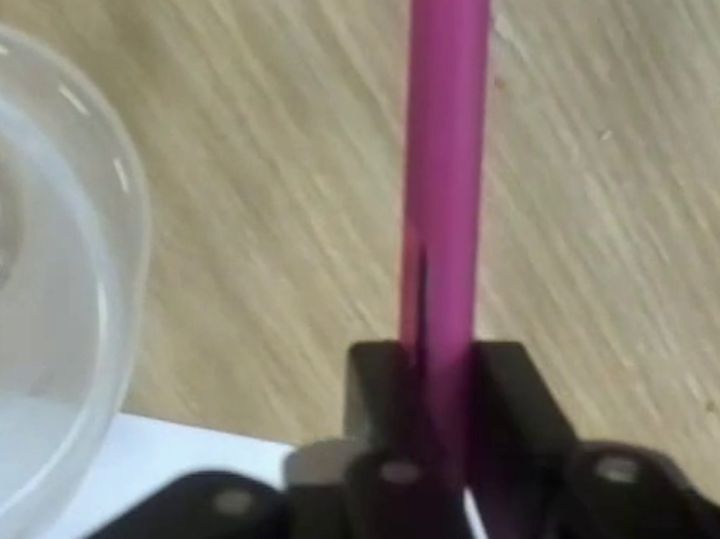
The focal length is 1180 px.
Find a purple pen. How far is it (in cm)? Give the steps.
Location: (450, 50)
Edges: (404, 172), (483, 174)
Size in the image = √((483 − 404)² + (174 − 172)²) = 79 px
True size ≈ 1.0 cm
Depth = focal length × true size ÷ size in the image = 1180 × 1.0 ÷ 79 = 14.9 cm
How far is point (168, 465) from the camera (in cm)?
26.5
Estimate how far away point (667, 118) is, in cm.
24.7
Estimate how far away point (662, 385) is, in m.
0.272
